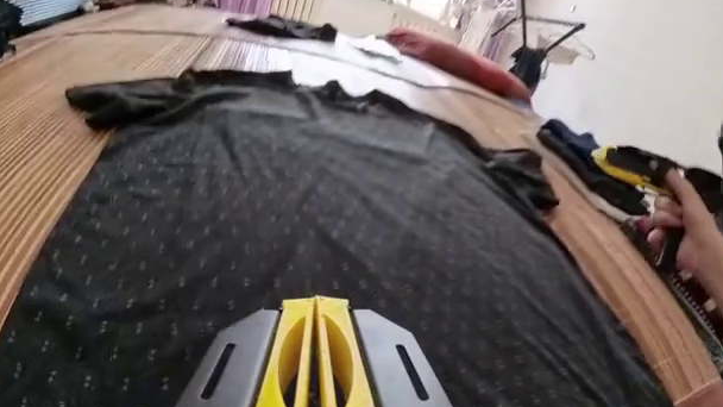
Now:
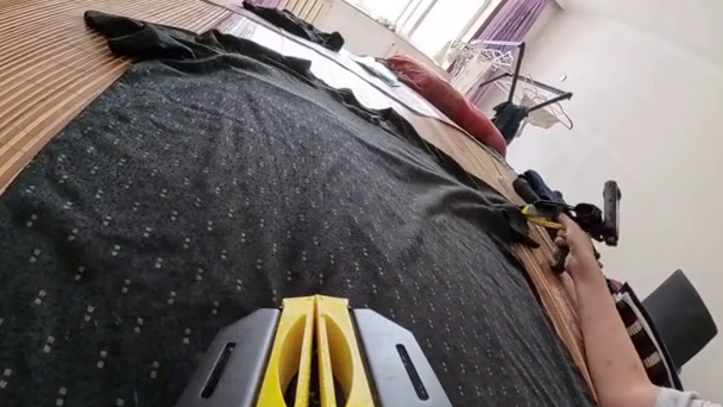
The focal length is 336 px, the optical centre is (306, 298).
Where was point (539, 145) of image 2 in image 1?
[568, 85]
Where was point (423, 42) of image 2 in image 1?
[425, 5]
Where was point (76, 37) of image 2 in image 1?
[61, 120]
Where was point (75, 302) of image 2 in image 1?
[77, 375]
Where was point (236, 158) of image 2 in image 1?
[209, 207]
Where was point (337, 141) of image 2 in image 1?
[317, 152]
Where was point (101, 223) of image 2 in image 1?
[91, 305]
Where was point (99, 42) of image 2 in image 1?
[80, 120]
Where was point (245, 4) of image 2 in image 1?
[229, 21]
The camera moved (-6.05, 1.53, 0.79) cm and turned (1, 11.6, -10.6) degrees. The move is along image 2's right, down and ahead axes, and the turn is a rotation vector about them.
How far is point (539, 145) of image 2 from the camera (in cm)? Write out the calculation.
In image 1: (568, 85)
Lens distortion: too large to triangulate
Depth: about 272.5 cm
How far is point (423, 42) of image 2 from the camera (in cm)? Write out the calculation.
In image 1: (425, 5)
Lens distortion: too large to triangulate
Depth: about 295.7 cm
